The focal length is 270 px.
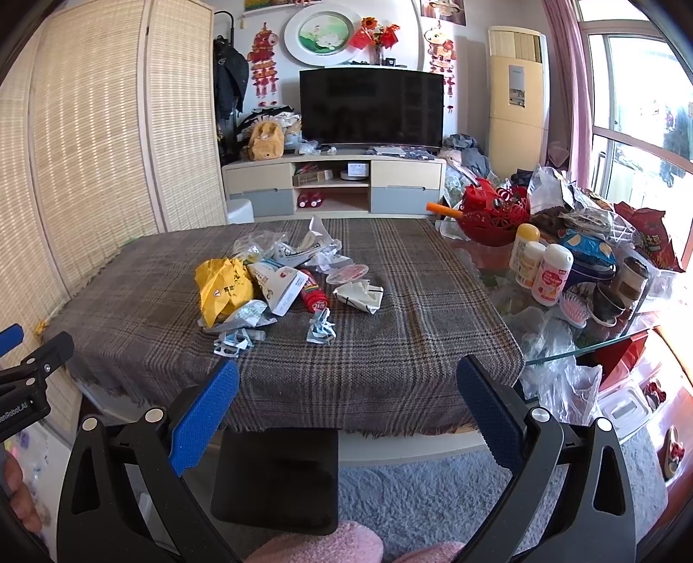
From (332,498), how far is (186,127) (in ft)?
4.279

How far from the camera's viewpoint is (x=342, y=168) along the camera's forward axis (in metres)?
1.716

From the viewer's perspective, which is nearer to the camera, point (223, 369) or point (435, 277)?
point (223, 369)

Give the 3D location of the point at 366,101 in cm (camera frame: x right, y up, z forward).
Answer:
(14.6, 131.5, 162.6)

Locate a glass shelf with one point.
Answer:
(558, 347)

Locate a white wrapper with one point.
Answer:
[279, 286]

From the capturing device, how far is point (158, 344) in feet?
1.062

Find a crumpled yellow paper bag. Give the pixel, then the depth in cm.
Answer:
(222,289), 31.7 cm

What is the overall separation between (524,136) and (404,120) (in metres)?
0.898

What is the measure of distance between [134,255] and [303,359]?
26.10 inches

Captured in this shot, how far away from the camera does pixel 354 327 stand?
363 millimetres

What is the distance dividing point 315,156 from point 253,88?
956 millimetres

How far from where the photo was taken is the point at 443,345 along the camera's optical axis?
12.88 inches

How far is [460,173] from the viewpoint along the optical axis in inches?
64.80

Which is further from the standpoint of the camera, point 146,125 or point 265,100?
point 265,100

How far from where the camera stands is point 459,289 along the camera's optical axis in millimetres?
434

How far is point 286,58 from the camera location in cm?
153.0

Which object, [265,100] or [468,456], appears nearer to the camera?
[468,456]

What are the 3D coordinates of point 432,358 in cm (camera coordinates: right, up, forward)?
(10.6, -9.5, 30.8)

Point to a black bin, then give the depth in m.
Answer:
[276, 473], 0.313 m

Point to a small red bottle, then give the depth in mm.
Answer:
(313, 295), 383 mm

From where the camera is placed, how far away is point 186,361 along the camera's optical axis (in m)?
0.302

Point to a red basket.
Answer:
(493, 217)
